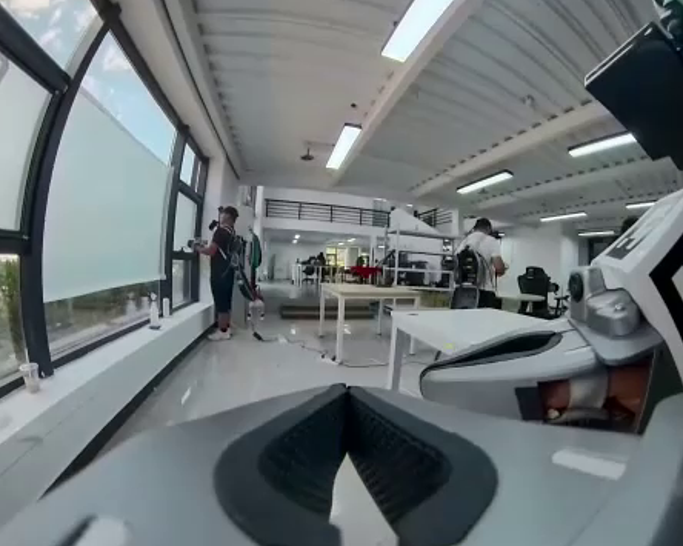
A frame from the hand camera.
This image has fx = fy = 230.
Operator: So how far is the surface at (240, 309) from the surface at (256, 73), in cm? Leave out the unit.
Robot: 293.5
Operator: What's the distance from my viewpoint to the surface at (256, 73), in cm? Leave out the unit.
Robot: 178.7
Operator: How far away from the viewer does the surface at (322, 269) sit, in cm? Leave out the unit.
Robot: 520.7
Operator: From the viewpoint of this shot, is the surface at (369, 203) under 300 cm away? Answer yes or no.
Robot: no
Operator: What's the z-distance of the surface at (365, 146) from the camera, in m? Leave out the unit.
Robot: 3.324
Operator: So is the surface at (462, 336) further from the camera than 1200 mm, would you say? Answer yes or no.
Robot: no
